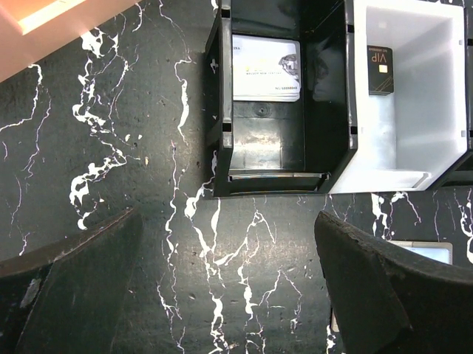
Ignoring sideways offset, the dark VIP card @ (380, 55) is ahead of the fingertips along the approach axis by 245 millimetres.
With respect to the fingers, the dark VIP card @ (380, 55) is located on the right.
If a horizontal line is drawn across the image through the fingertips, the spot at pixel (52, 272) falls below it.
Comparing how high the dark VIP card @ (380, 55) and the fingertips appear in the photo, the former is higher.
